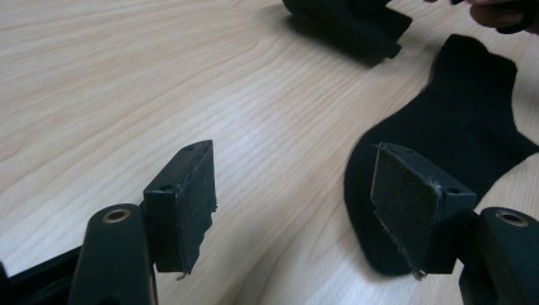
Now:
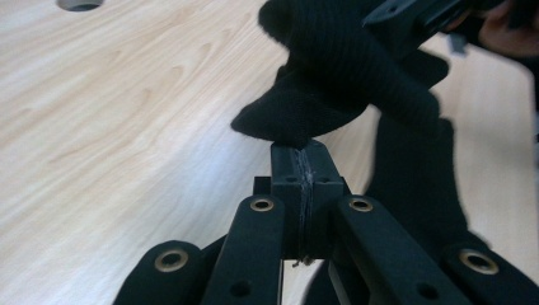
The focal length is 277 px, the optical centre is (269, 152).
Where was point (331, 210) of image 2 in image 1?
on the gripper
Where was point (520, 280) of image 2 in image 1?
on the gripper
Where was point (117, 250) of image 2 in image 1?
[194, 62]
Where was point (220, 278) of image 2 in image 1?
on the gripper
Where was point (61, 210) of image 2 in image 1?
[149, 24]
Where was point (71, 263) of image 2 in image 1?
[154, 58]
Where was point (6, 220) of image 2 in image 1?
[104, 16]
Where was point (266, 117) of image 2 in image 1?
moved
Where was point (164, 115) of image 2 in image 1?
out of view
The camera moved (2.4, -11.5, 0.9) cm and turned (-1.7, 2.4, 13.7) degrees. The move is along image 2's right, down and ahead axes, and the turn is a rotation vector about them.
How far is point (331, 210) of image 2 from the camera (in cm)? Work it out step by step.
Same point in image 1: it moves with the camera, so can't triangulate
Depth by eye: about 8.0 cm
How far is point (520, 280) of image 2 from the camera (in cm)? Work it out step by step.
Same point in image 1: it moves with the camera, so can't triangulate
Depth by eye: about 5.2 cm
